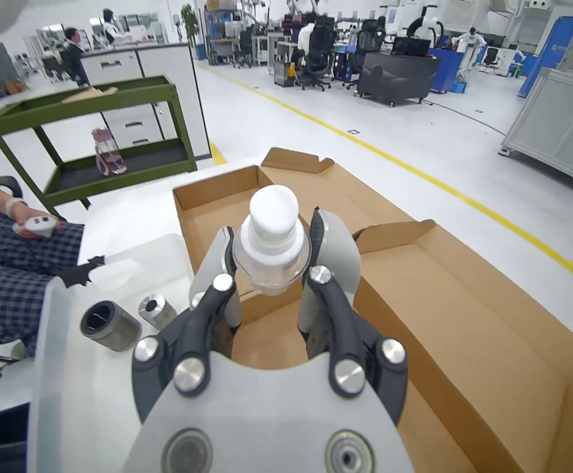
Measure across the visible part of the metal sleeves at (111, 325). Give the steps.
True span ≈ 5.3 cm
Edge pixels: (101, 344), (121, 308)
Span in pixels = sqrt((121 - 101)^2 + (344 - 308)^2) = 41 px
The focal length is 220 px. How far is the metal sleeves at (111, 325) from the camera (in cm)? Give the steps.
Distance from the camera = focal length * true span / span in pixels = 220 * 5.3 / 41 = 28.4 cm
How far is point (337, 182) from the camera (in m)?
0.605
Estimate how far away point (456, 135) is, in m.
2.475
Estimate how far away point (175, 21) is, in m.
4.873
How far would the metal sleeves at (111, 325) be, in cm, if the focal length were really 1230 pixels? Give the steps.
Distance from the camera = focal length * true span / span in pixels = 1230 * 5.3 / 41 = 159.0 cm
